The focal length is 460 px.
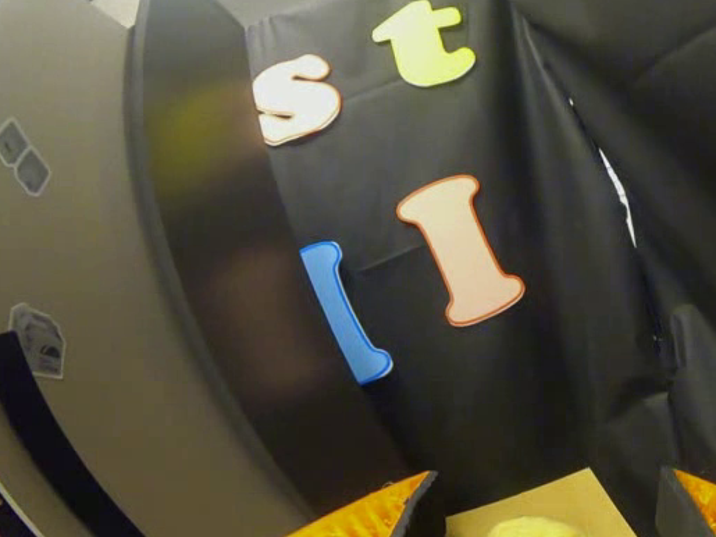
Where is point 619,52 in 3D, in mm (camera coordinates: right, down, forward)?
(356, -392, 524)

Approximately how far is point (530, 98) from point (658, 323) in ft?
2.090

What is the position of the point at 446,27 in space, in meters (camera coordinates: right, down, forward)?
(0.147, -0.648, 0.913)

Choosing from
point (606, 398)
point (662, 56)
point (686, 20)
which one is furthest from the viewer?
point (606, 398)

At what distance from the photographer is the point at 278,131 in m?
0.926

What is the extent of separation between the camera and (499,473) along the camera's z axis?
2.740ft

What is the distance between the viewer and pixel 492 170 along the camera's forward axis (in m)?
0.875

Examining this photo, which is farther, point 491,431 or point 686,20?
point 491,431

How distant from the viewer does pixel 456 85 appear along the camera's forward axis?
2.954 ft

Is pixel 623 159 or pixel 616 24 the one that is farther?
pixel 623 159

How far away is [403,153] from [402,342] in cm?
43.4

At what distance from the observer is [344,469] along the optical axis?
1.530 feet

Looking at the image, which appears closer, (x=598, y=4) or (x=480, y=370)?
(x=598, y=4)

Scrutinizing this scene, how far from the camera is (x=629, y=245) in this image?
76.8 centimetres

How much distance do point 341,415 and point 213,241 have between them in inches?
11.30

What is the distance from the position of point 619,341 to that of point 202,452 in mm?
799

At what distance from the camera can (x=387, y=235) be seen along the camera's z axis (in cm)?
88.8

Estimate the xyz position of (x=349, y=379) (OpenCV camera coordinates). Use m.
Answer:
(-0.019, 0.179, 0.640)

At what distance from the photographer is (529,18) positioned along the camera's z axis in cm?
81.6

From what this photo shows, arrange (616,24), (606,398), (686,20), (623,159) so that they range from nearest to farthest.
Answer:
(686,20)
(616,24)
(623,159)
(606,398)

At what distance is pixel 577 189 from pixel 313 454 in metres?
0.747

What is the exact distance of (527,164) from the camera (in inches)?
34.87

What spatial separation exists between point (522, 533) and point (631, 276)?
0.604 meters
